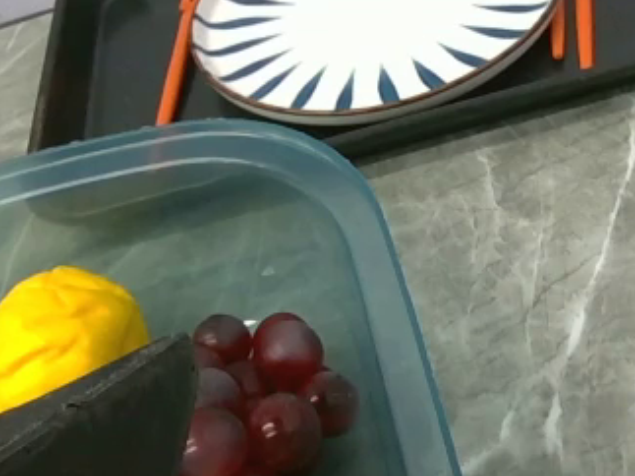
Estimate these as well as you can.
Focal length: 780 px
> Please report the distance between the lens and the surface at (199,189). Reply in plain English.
The surface at (199,189) appears at a camera distance of 11.3 inches.
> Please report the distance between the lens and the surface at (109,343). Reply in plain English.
The surface at (109,343) appears at a camera distance of 10.4 inches.
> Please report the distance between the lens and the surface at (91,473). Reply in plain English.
The surface at (91,473) appears at a camera distance of 4.4 inches.
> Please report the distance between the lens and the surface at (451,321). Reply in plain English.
The surface at (451,321) appears at a camera distance of 11.5 inches.
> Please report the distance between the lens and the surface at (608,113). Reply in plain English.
The surface at (608,113) appears at a camera distance of 13.3 inches.
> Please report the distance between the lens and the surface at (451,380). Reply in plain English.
The surface at (451,380) appears at a camera distance of 10.8 inches.
